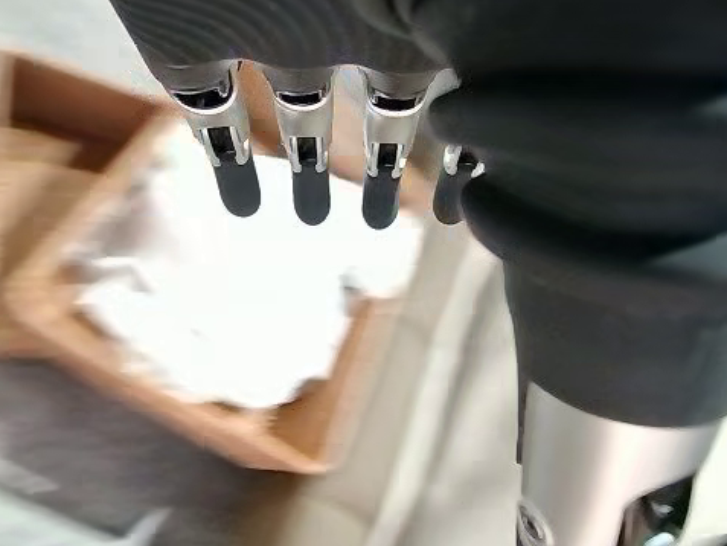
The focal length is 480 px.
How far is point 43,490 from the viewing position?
1.443 ft

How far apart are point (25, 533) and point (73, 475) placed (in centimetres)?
6.4

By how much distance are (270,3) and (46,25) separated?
2.138 ft

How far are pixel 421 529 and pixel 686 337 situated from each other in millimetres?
404

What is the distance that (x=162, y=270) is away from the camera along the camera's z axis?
15.15 inches

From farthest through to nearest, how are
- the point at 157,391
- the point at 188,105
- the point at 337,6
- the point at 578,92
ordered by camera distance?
the point at 157,391 > the point at 188,105 > the point at 337,6 > the point at 578,92

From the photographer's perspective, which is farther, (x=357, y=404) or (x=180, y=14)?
(x=357, y=404)

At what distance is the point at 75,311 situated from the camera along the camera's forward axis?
380 millimetres

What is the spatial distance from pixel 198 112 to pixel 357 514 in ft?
1.211

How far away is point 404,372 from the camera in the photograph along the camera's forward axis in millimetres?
476

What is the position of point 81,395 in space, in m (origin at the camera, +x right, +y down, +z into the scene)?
(-0.303, 0.132, 0.483)

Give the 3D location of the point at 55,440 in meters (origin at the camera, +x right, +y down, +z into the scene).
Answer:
(-0.318, 0.172, 0.457)

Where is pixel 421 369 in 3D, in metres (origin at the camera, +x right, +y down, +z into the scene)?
(0.060, 0.101, 0.484)

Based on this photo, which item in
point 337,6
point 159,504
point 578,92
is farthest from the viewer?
point 159,504

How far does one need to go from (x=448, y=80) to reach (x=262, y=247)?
33.7 cm

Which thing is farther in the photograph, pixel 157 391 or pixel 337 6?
pixel 157 391

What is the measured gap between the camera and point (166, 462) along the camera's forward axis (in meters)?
0.518

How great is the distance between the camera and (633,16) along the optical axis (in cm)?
4.5

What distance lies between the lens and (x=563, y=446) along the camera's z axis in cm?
6.7

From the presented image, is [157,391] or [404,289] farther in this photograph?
[404,289]

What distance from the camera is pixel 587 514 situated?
69 millimetres

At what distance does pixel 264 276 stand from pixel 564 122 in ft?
1.252

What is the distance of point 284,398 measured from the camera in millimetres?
457
